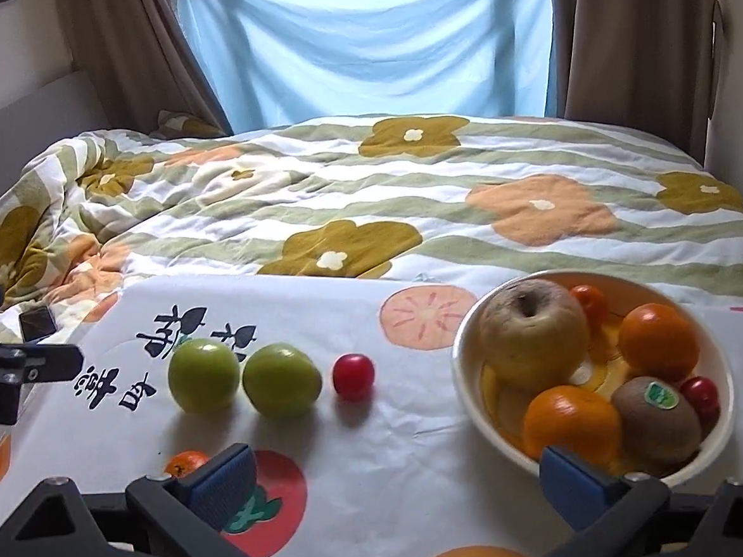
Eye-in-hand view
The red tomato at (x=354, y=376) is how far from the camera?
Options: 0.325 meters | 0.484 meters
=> 0.325 meters
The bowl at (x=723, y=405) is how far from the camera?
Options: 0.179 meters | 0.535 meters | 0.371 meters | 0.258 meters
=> 0.258 meters
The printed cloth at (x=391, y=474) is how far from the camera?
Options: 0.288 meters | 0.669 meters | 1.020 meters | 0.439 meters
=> 0.288 meters
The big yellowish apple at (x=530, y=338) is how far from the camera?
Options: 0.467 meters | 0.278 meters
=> 0.278 meters
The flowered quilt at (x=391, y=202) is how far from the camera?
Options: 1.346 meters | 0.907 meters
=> 0.907 meters
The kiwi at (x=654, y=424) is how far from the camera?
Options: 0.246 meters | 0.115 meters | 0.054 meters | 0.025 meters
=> 0.246 meters
